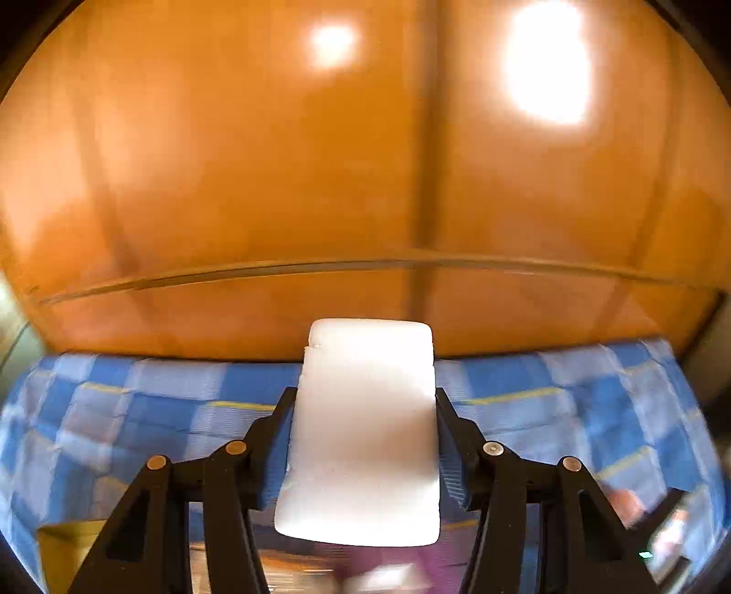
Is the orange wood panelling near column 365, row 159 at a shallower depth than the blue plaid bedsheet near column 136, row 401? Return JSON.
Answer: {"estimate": true}
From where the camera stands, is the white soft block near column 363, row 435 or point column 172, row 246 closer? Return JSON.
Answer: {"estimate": "white soft block near column 363, row 435"}
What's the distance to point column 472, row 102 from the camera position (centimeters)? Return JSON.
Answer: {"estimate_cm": 18.1}
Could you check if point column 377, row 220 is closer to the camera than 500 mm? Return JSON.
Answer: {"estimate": true}
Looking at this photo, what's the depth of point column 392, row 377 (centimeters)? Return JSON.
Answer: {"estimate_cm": 11.1}
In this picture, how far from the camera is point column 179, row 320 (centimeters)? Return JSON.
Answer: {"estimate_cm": 34.3}
